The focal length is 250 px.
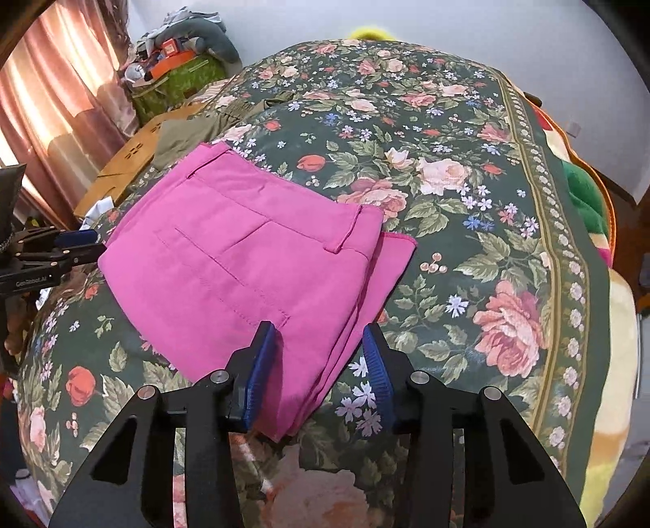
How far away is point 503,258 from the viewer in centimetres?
13.8

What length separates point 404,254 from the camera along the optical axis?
0.172 metres

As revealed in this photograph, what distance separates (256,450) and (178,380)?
0.049 meters

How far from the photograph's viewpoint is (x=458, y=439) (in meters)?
0.089

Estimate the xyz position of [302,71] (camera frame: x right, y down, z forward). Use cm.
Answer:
(-3.9, -49.6, 48.6)

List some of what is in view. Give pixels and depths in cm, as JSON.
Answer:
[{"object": "pink pants", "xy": [252, 260], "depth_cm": 15.8}, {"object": "bed", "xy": [467, 134], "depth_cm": 26.2}]

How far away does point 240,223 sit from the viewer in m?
0.181

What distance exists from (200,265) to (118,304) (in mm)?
66

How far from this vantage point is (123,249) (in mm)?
158

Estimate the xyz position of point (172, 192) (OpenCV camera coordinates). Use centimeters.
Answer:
(-14.4, -7.6, 21.0)

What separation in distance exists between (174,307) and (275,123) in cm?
25.6

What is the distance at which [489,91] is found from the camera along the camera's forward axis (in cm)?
27.4

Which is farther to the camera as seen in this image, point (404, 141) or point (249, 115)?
point (249, 115)

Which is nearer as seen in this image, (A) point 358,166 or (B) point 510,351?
(B) point 510,351

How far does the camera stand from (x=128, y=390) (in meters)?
0.086

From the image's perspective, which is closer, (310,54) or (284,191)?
(284,191)

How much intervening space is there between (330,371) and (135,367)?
0.341 feet

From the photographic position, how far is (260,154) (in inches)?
10.45
